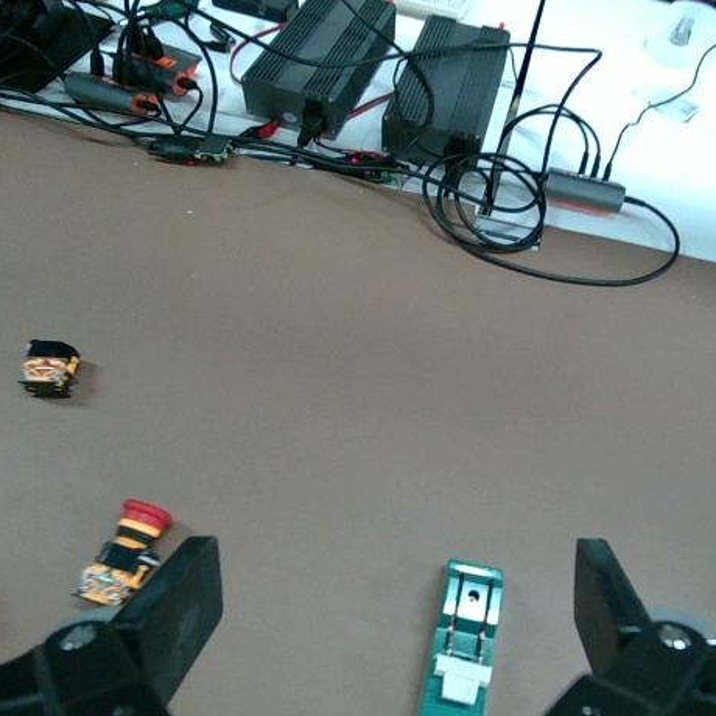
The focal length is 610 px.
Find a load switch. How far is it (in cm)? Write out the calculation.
Position in the image: (466, 634)
Edge pixels: (432, 638), (494, 649)
Apparent size = sqrt((494 - 432)**2 + (649 - 638)**2) = 63 px
Physical size ~ 4.4 cm
Distance = focal length * physical size / apparent size = 610 * 4.4 / 63 = 42.6 cm
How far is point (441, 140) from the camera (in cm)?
70.7
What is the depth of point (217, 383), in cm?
55.1
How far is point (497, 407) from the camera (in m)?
0.566
